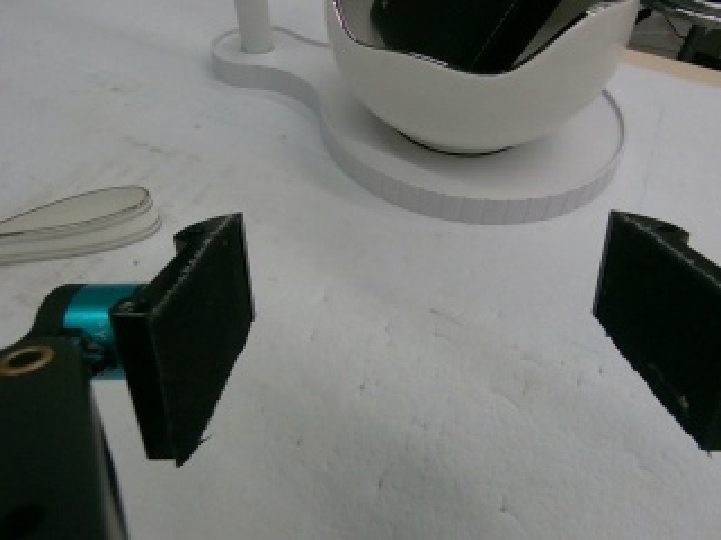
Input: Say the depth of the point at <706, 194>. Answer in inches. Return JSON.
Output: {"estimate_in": 9.5}
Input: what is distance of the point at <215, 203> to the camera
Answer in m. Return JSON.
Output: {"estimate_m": 0.232}
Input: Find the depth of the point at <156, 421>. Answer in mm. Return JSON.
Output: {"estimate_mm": 76}
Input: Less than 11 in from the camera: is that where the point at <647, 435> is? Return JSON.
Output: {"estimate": true}
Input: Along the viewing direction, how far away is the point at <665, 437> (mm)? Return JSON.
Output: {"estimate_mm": 156}
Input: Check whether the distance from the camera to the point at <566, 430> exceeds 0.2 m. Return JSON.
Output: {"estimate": false}
